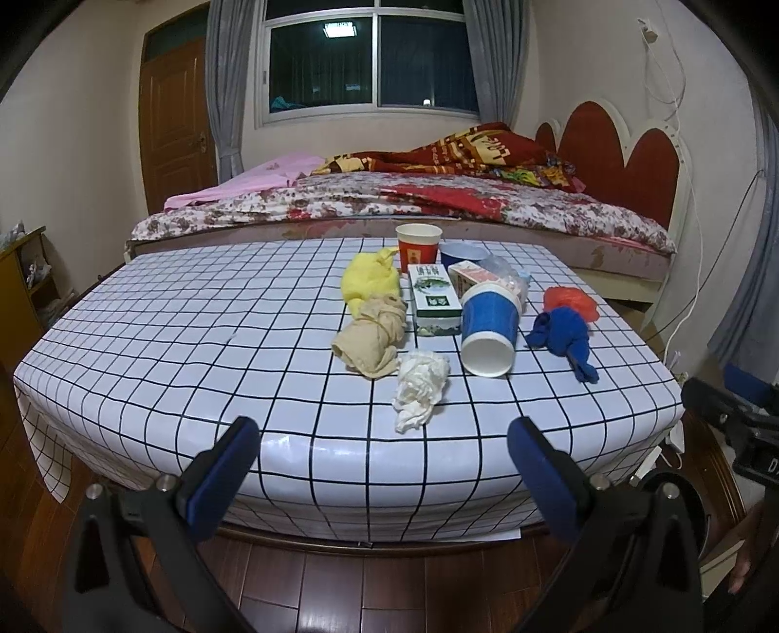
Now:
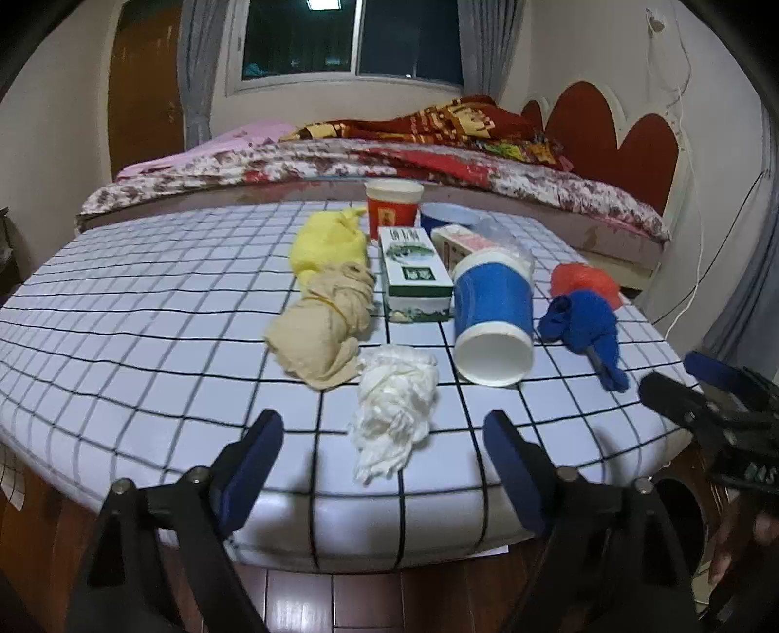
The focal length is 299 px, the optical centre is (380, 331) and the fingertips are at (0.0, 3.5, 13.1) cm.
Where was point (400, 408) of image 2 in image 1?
[423, 382]
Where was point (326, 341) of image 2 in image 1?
[375, 347]
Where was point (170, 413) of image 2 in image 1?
[262, 396]
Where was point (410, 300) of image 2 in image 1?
[432, 319]
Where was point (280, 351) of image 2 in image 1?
[345, 354]
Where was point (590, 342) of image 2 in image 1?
[566, 346]
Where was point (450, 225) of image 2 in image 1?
[462, 261]
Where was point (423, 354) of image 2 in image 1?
[440, 355]
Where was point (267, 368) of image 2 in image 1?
[333, 366]
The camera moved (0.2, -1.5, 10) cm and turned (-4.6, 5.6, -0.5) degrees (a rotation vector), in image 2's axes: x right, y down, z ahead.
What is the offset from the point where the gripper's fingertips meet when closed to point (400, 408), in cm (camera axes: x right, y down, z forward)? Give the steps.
In image 1: (423, 382)
Lens distortion: small
With the camera's turn undone = (423, 382) rotated by (4.6, -5.6, 0.5) degrees = (393, 357)
Shift in y = 357 − 408 = -51 px
Pixels from centre = 357 − 331 = 26 px
Depth = (focal length × move down − pixels from centre × move ahead) ÷ shift = (299 × (-1.5) − 26 × 10) ÷ (-51) = (-448.5 − 260) ÷ (-51) = -708.5 ÷ (-51) = 13.9 cm
Right of the camera = (x − centre x) × depth ÷ focal length = (400 − 380) × 13.9 ÷ 299 = 0.9 cm
Down from the camera = (y − centre y) × depth ÷ focal length = (408 − 331) × 13.9 ÷ 299 = 3.6 cm
Offset = (right, down, depth) − fingertips = (0.9, 3.6, 13.9) − (0.0, 3.5, 13.1) = (0.9, 0.1, 0.8) cm
Would closing now pinch that exact spot? maybe
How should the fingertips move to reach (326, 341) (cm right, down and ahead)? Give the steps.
In image 1: (375, 347)
Lens distortion: small
With the camera's turn undone = (375, 347) rotated by (4.6, -5.6, 0.5) degrees = (346, 323)
Shift in x = 346 − 326 = 20 px
Pixels from centre = 346 − 380 = -34 px
Depth = (focal length × move right − pixels from centre × move ahead) ÷ shift = (299 × 0.2 − (-34) × 10) ÷ 20 = (59.8 − (-340)) ÷ 20 = 399.8 ÷ 20 = 20.0 cm
Right of the camera = (x − centre x) × depth ÷ focal length = (326 − 380) × 20.0 ÷ 299 = -3.6 cm
Down from the camera = (y − centre y) × depth ÷ focal length = (341 − 331) × 20.0 ÷ 299 = 0.7 cm
Offset = (right, down, depth) − fingertips = (-3.6, 0.7, 20.0) − (0.0, 3.5, 13.1) = (-3.6, -2.8, 6.9) cm
Would closing now pinch that exact spot? no
